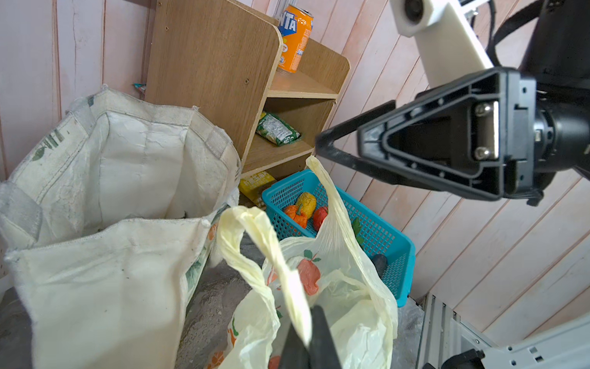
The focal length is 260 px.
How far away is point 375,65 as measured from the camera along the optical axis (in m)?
0.660

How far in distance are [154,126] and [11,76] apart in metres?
0.239

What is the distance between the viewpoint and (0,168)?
1.526 ft

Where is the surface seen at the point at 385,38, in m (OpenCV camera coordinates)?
(0.230, -0.347, 0.633)

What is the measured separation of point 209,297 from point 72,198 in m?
0.261

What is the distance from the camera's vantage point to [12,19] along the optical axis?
38.5 cm

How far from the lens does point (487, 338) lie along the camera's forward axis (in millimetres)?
658

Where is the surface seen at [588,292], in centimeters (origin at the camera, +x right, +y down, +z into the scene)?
(62.9, 21.5, 53.1)

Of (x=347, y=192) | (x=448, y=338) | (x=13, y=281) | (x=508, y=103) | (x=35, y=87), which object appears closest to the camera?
(x=508, y=103)

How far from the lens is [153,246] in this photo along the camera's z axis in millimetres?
228

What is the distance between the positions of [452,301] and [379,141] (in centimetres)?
73.7

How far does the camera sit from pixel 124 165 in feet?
1.394

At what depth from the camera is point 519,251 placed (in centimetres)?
58.1

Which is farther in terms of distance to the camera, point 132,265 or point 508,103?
point 132,265

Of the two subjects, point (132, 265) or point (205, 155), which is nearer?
point (132, 265)

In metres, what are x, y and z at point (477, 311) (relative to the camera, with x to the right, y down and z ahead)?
(0.473, 0.306, 0.658)

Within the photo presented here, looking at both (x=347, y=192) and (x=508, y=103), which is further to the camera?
(x=347, y=192)

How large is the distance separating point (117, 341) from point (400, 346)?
505 millimetres

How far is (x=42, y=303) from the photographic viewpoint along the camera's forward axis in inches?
7.32

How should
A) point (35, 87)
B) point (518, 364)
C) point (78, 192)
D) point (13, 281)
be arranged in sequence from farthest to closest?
point (35, 87)
point (518, 364)
point (78, 192)
point (13, 281)

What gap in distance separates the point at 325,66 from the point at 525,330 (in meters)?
0.774

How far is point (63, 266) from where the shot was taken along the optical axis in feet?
0.613

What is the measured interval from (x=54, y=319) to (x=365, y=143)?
25.2cm
